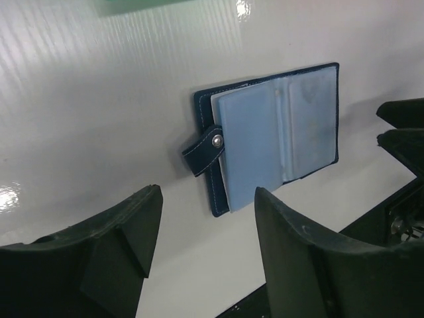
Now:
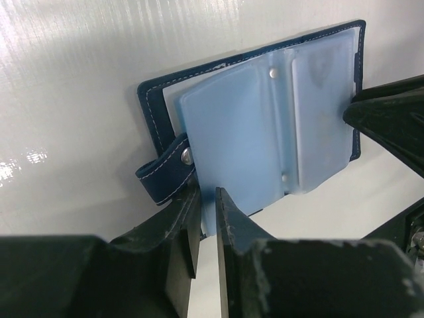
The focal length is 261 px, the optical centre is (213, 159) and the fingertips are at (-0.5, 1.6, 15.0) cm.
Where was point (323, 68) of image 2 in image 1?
[312, 90]
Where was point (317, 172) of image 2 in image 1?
[306, 163]
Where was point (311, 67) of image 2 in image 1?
[303, 89]
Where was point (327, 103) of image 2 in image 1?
[315, 114]
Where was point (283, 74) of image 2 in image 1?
[283, 93]
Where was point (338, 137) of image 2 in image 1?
[323, 139]
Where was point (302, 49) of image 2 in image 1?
[296, 77]
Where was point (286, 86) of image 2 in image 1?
[285, 101]
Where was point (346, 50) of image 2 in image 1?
[328, 79]
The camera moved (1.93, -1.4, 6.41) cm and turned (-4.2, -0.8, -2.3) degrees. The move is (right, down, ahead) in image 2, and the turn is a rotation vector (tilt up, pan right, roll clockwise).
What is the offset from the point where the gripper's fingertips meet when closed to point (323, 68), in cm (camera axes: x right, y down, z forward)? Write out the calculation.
Same point in image 1: (312, 90)
Lens distortion: small
Corrected for the turn = (312, 90) rotated by (4.2, 0.8, 2.3) degrees = (322, 73)
Shift in y = 73 - 68 = 5 px, too small to triangulate
Depth by eye ≈ 16.1 cm
Right of the camera = (x - centre x) × depth / focal length = (323 - 213) × 16.1 / 261 = 6.8 cm
Down from the camera = (y - centre y) × depth / focal length = (68 - 159) × 16.1 / 261 = -5.6 cm
Offset = (right, down, depth) - fingertips = (6.8, -5.6, 16.1) - (-0.5, 1.6, 15.0) = (7.3, -7.2, 1.1) cm
If I closed now, would that point be between the fingertips? no
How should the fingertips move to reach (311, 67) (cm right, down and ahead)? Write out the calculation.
Same point in image 1: (303, 89)
Lens distortion: too large to triangulate
Depth by eye ≈ 15.6 cm
Right of the camera = (x - centre x) × depth / focal length = (311 - 213) × 15.6 / 261 = 5.9 cm
Down from the camera = (y - centre y) × depth / focal length = (67 - 159) × 15.6 / 261 = -5.5 cm
Offset = (right, down, depth) - fingertips = (5.9, -5.5, 15.6) - (-0.5, 1.6, 15.0) = (6.4, -7.1, 0.6) cm
If I closed now, would that point be between the fingertips? no
